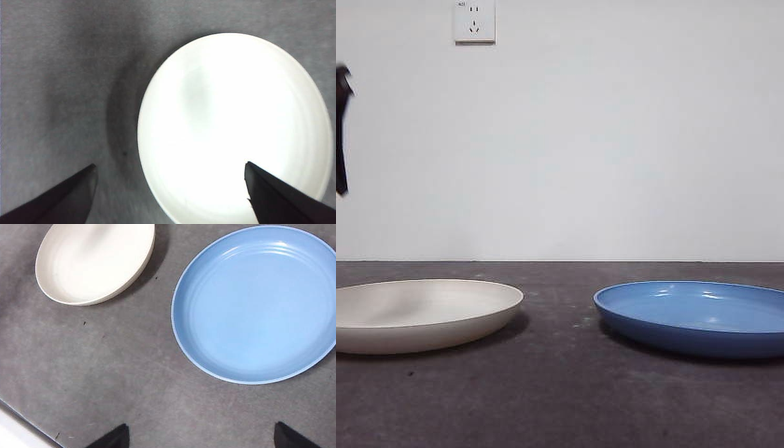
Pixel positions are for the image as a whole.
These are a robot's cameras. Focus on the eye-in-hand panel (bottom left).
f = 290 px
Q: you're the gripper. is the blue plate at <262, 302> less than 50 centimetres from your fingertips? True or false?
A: True.
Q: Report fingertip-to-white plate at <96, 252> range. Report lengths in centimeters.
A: 40.8
